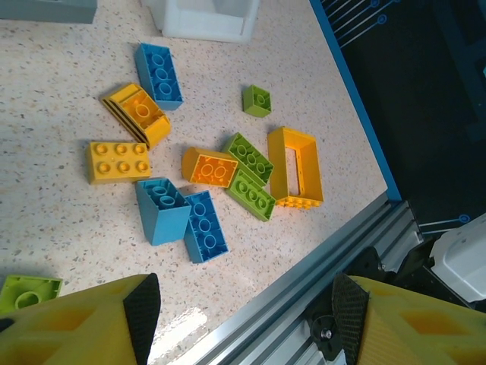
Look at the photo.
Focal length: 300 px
(1) How long is the blue brick at pixel (x=154, y=62) in reality?
Solution: 68 millimetres
(2) How wide is the blue brick at pixel (x=154, y=62) from the gripper's point of view?
Solution: 37 millimetres
(3) Pick the farther one: the blue brick at pixel (x=154, y=62) or the green lego at pixel (x=244, y=190).
Solution: the green lego
